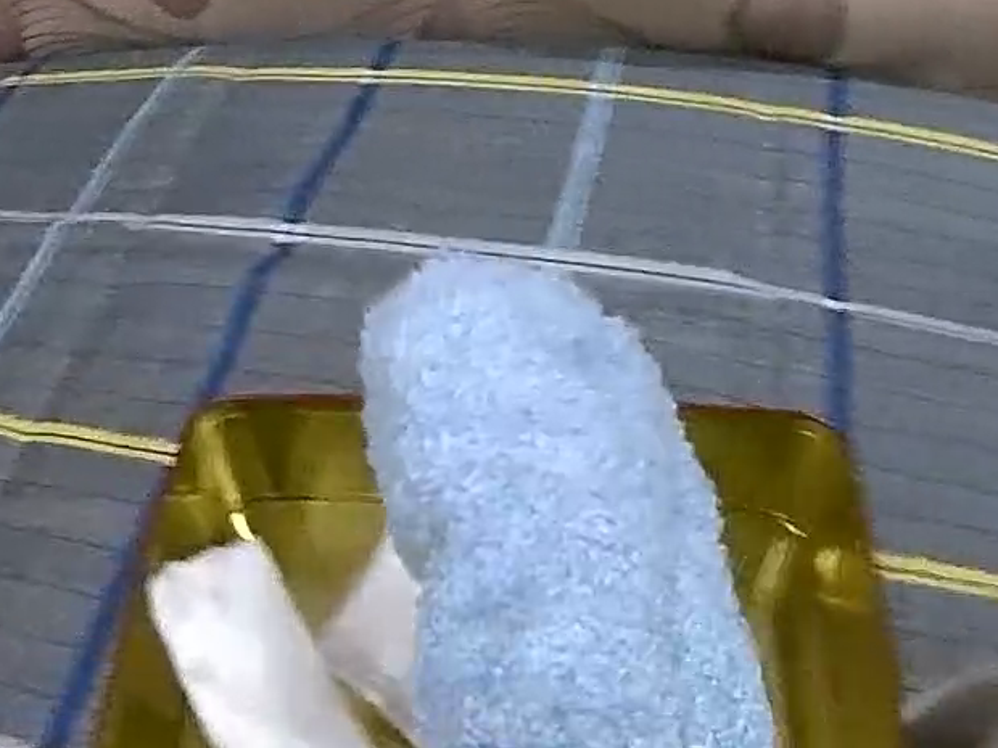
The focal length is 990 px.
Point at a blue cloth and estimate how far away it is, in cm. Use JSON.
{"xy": [552, 507], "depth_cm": 11.6}
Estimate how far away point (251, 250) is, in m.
0.347
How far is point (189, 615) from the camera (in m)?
0.185
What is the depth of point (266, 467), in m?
0.264
